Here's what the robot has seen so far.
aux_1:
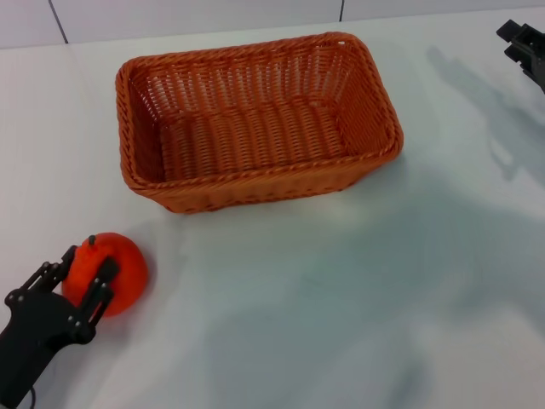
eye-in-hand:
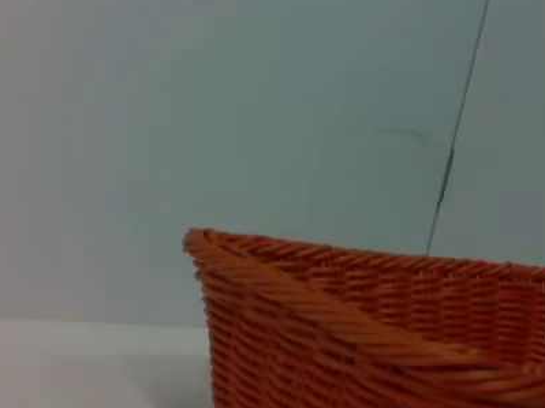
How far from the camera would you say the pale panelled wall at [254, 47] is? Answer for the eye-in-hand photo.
Approximately 524 mm.

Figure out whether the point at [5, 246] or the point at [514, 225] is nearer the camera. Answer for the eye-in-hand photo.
The point at [5, 246].

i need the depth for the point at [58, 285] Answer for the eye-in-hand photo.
Approximately 518 mm.

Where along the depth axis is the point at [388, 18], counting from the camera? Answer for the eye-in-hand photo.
Approximately 559 mm.

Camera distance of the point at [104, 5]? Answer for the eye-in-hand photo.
Approximately 481 mm.

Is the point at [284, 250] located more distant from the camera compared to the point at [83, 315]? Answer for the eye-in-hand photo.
No.

